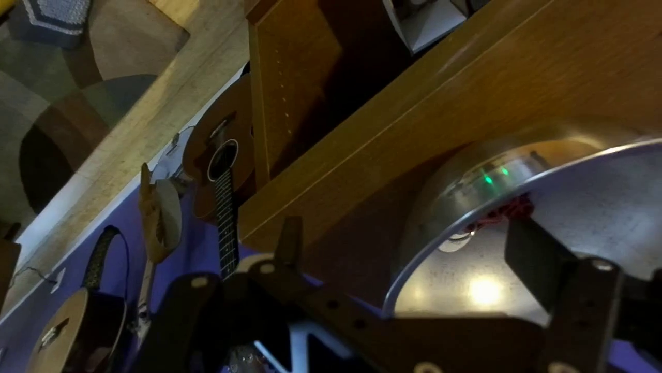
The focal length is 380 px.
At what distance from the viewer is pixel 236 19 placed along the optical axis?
160.4 centimetres

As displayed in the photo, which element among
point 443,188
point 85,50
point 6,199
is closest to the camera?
point 443,188

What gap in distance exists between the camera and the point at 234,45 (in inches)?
65.92

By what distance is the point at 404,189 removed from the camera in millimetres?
247

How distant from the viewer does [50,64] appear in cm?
156.0

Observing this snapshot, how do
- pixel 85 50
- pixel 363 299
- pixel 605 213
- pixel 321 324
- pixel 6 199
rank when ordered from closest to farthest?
pixel 321 324
pixel 605 213
pixel 363 299
pixel 85 50
pixel 6 199

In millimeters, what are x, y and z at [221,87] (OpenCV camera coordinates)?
(-532, -479, 1794)

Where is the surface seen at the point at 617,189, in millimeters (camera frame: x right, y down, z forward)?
(176, 0, 235)

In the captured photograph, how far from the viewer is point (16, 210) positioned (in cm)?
203.4

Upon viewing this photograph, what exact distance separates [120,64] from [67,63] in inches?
7.91

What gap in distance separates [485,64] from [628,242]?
0.161 metres

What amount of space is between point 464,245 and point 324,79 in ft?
1.296

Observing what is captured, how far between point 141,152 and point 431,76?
2.024 m

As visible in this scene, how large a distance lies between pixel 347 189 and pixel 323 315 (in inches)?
6.10

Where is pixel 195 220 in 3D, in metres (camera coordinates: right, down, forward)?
(-0.476, 0.110, 1.311)

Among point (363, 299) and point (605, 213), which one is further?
point (363, 299)

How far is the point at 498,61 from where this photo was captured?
0.196 metres

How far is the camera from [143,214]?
1212 millimetres

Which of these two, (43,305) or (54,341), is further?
(43,305)

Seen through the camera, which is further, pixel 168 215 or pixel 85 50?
pixel 85 50

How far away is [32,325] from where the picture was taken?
2047 mm

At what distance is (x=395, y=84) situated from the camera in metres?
0.226

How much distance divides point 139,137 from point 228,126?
1070 mm
